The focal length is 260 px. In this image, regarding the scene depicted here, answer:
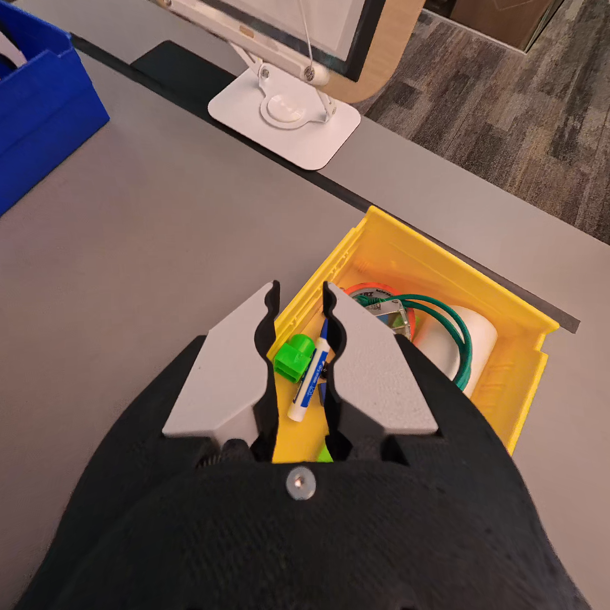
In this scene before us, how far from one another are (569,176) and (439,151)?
74.3cm

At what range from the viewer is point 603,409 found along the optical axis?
0.32m

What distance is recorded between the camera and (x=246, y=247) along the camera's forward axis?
35.5 centimetres

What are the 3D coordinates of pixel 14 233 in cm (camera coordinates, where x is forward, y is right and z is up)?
(33.6, -38.1, 9.3)

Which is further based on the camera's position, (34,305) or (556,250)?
(556,250)

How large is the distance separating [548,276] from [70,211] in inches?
27.04

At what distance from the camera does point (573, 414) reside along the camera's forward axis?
1.040 feet

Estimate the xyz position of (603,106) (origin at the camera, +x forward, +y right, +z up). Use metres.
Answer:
(1.646, 1.922, 1.278)

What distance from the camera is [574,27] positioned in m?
1.93

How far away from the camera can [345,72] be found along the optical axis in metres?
0.26

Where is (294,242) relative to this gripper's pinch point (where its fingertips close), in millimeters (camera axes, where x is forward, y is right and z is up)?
(211, -14, 76)

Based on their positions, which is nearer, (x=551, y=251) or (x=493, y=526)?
(x=493, y=526)

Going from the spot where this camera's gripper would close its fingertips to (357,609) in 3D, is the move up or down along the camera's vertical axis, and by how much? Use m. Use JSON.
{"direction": "down", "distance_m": 0.057}

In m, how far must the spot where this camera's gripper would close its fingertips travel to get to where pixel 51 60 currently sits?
0.44

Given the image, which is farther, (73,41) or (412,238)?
(73,41)

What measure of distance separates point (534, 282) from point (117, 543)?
49.7 cm

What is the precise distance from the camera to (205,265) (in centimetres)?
34.3

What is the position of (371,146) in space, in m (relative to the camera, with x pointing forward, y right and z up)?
(0.431, 0.112, 0.267)

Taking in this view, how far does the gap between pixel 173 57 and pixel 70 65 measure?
20.6 cm

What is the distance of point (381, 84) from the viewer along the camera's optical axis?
0.858ft

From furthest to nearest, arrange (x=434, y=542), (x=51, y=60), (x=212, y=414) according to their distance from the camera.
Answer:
1. (x=51, y=60)
2. (x=212, y=414)
3. (x=434, y=542)

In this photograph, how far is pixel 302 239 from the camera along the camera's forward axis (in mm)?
366

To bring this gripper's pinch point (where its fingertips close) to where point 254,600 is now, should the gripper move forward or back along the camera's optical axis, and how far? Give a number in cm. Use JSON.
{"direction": "back", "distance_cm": 11.6}

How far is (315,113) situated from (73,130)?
36.3 centimetres

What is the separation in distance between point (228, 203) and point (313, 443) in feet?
1.11

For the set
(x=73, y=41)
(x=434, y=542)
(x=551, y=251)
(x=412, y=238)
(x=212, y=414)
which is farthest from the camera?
(x=73, y=41)

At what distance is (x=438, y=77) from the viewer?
1.63 m
